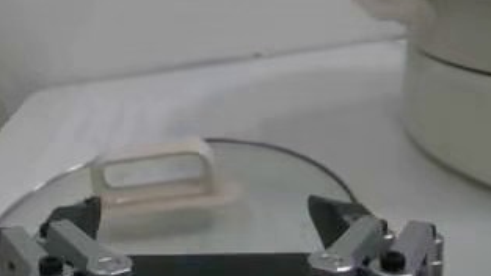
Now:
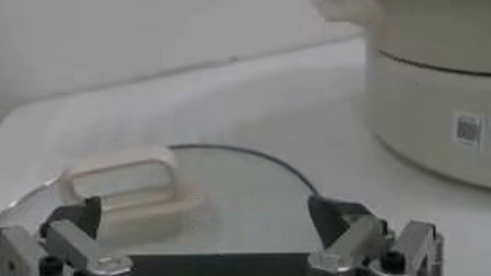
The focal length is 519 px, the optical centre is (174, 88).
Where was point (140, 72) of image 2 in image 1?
[161, 63]
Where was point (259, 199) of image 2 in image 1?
[291, 198]
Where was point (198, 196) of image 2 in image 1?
[231, 191]
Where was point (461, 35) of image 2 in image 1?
out of view
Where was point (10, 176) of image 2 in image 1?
[30, 160]
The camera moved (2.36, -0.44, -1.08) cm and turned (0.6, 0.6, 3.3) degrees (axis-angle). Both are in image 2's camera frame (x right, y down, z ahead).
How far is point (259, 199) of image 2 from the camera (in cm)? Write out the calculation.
Same point in image 1: (291, 198)
Lens distortion: small
Corrected for the turn = (291, 198) rotated by (-0.6, -0.6, -3.3) degrees = (292, 197)
Disparity in x = 292 - 259 = 33 px
Pixels from centre = 292 - 174 = 118 px
Depth = (focal length × move right - pixels from centre × move ahead) / disparity = (519 × 2.36 - 118 × (-1.08)) / 33 = (1224.84 - (-127.44)) / 33 = 1352.28 / 33 = 41.0 cm
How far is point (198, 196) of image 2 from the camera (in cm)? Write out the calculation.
Same point in image 1: (231, 191)
Lens distortion: small
Corrected for the turn = (231, 191) rotated by (-0.6, -0.6, -3.3) degrees = (232, 193)
Disparity in x = 232 - 198 = 34 px
Pixels from centre = 232 - 174 = 58 px
Depth = (focal length × move right - pixels from centre × move ahead) / disparity = (519 × 2.36 - 58 × (-1.08)) / 34 = (1224.84 - (-62.64)) / 34 = 1287.48 / 34 = 37.9 cm
